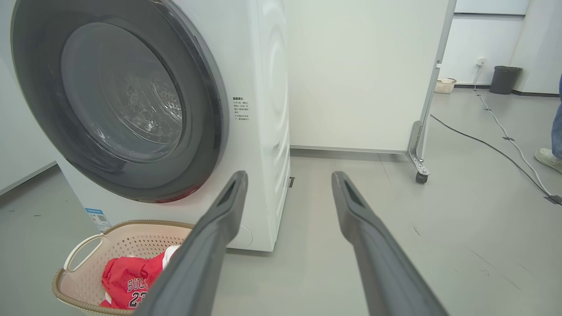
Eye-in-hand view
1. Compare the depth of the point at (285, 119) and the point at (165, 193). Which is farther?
the point at (285, 119)
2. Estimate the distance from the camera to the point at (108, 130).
49.8 cm
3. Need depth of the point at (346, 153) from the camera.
110.6 cm
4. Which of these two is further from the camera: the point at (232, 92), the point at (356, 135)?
the point at (356, 135)
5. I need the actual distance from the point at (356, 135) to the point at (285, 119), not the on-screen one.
43.1 cm
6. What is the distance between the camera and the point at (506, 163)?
84.4 cm
